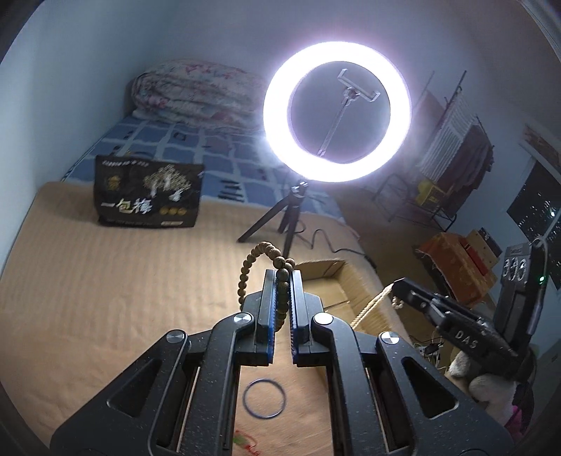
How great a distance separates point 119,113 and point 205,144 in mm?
492

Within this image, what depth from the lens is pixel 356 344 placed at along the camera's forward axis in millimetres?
64

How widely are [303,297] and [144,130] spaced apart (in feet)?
3.204

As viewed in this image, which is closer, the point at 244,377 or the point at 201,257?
the point at 244,377

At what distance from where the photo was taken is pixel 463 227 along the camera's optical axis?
2.195 m

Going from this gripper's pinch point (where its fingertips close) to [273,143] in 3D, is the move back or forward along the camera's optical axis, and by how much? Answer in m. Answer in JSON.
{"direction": "forward", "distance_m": 0.209}

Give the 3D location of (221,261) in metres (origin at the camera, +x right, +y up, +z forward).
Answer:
(-0.124, -0.083, 0.432)

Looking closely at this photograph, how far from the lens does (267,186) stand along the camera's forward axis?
767 millimetres

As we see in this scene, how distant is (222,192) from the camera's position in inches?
24.89

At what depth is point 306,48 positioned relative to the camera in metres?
0.232

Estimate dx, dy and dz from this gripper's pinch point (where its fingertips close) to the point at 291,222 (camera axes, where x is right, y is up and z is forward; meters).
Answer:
(0.021, 0.032, 0.316)

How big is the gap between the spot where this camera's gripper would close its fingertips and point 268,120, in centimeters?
26.3

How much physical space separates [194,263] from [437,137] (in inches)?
80.58

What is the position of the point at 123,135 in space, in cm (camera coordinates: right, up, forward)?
(-64.1, 34.7, 65.7)

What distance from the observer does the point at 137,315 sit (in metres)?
0.268

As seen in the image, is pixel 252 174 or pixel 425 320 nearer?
pixel 252 174

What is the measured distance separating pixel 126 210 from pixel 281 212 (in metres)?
0.436

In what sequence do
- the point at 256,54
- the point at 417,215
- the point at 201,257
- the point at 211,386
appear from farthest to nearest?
1. the point at 417,215
2. the point at 256,54
3. the point at 201,257
4. the point at 211,386

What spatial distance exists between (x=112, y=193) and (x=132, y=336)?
0.266m

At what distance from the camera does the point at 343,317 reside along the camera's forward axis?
0.428m

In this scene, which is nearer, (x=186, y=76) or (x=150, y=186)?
(x=150, y=186)

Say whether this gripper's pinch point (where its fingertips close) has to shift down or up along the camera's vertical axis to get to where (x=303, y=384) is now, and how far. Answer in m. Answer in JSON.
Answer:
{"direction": "down", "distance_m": 0.244}

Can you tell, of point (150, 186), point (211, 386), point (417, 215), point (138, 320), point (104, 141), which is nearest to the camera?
point (211, 386)

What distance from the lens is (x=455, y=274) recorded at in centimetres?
119.8

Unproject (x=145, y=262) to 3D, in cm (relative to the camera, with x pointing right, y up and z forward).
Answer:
(-25.7, -8.0, 34.7)

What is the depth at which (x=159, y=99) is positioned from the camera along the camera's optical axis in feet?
2.518

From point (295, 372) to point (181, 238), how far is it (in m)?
0.351
